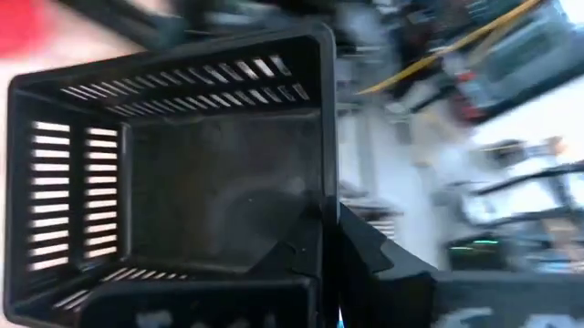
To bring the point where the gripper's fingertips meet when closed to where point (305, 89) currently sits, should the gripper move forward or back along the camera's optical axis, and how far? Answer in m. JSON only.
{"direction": "forward", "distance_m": 0.037}

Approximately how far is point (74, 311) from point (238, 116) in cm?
13.1

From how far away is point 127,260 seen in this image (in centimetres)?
19.4

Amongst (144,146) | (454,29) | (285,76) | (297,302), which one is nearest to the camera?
(297,302)

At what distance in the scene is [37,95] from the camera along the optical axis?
0.163 metres

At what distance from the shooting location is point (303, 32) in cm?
10.9

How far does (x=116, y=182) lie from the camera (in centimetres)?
19.8

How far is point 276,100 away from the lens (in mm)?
161

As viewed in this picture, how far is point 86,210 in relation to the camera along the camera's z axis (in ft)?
0.597

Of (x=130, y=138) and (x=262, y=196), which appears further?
(x=130, y=138)

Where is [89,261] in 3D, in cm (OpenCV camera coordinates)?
(-12.9, 6.0, 18.1)

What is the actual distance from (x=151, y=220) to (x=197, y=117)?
74mm

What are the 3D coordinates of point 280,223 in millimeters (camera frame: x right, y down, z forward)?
(-10, 33, 167)

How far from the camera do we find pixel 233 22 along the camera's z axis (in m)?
0.450

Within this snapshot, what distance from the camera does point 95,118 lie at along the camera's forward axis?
188 mm

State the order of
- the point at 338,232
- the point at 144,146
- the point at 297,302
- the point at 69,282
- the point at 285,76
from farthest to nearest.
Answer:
the point at 144,146, the point at 69,282, the point at 285,76, the point at 338,232, the point at 297,302

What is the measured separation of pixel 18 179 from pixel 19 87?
4.9 centimetres

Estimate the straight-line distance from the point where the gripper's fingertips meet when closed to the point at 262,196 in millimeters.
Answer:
69

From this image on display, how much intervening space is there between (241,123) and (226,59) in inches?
2.17

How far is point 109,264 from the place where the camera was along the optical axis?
0.188 meters

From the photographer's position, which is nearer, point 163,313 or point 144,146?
point 163,313

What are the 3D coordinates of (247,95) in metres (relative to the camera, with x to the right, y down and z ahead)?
(-0.027, -0.037, 0.156)

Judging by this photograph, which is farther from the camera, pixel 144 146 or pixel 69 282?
pixel 144 146

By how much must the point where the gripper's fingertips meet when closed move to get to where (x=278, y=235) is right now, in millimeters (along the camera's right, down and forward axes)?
(-21, 21, 58)

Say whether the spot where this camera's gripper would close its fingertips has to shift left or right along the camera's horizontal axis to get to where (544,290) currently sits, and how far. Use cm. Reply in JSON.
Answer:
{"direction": "right", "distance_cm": 1.8}

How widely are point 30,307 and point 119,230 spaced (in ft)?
0.188

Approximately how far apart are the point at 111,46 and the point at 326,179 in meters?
0.507
